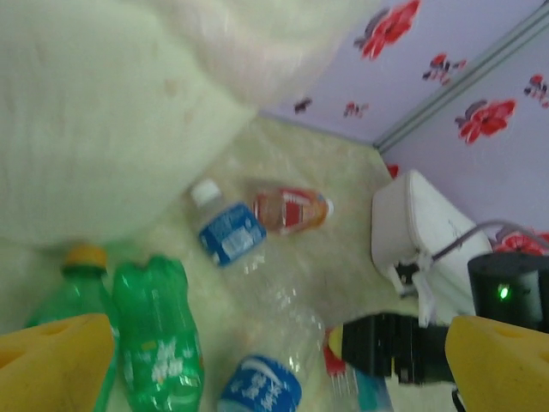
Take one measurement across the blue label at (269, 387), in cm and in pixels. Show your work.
Real size: about 6.1 cm
Edge pixels: (233, 374), (300, 399)
Size in pixels = sqrt((300 - 233)^2 + (399 - 374)^2) = 72 px
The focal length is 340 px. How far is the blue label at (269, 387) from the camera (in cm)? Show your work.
Distance from the camera = focal length * real size / size in pixels = 340 * 6.1 / 72 = 28.8 cm
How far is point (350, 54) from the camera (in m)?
0.590
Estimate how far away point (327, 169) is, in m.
0.641
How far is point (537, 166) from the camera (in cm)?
64.8
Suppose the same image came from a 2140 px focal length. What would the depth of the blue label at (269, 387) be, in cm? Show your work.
Distance from the camera = focal length * real size / size in pixels = 2140 * 6.1 / 72 = 181.3 cm
